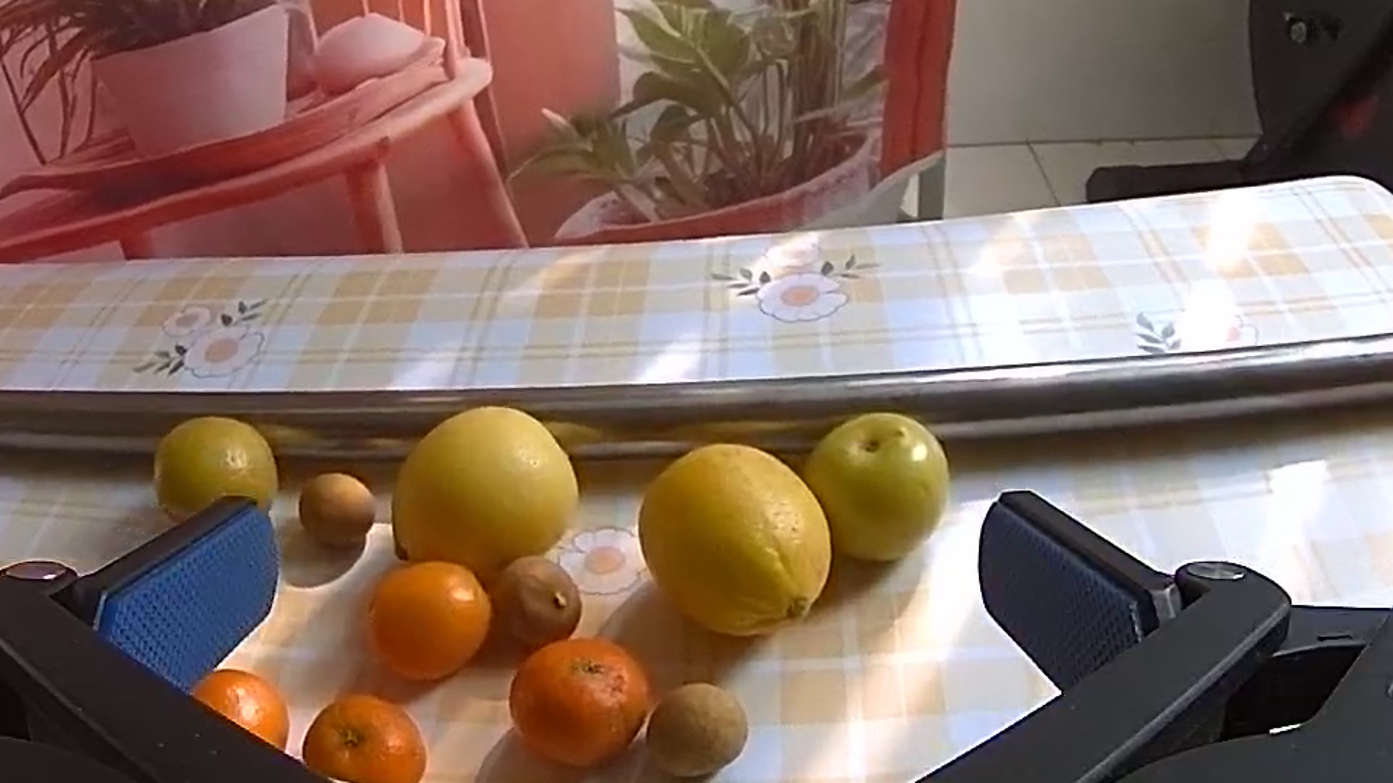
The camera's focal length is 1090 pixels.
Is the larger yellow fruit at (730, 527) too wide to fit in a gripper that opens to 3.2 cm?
Yep

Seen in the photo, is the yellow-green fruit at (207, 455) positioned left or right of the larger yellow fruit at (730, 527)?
left

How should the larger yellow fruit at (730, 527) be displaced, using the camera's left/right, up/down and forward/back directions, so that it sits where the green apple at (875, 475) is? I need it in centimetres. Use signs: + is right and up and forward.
4.7, 1.0, 2.2

